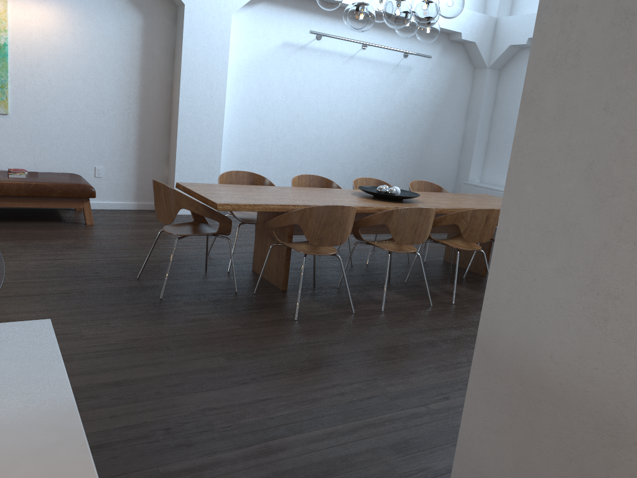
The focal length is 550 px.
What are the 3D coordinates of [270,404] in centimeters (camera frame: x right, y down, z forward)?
(-24, 82, 275)

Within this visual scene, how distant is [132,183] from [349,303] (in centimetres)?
389

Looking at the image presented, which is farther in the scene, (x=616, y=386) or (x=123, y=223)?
(x=123, y=223)

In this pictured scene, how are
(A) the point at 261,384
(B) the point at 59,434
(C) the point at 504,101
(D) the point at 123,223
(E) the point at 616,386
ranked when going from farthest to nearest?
(C) the point at 504,101
(D) the point at 123,223
(A) the point at 261,384
(E) the point at 616,386
(B) the point at 59,434

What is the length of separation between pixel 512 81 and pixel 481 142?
1.10m

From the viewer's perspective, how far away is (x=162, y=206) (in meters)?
4.06

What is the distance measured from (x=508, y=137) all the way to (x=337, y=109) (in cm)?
309

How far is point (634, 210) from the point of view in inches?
55.3

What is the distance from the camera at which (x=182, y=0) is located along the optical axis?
6524mm

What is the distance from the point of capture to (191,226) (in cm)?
445

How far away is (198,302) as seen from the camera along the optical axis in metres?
4.04

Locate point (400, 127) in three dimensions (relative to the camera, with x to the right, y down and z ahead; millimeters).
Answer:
(1334, -1811, 8996)

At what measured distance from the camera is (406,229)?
14.1ft

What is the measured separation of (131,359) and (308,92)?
18.8 feet

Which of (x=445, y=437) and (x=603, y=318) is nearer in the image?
(x=603, y=318)

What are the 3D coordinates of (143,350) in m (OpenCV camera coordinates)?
(-1.01, 0.64, 3.18)

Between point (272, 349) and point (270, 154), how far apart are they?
4.93 meters

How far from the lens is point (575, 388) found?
1.55 meters

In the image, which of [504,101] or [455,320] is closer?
[455,320]

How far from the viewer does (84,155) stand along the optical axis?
6660mm

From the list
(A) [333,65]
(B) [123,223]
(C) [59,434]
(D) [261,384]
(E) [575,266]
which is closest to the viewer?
(C) [59,434]

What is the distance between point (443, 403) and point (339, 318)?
123 cm

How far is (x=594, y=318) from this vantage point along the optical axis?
150 centimetres
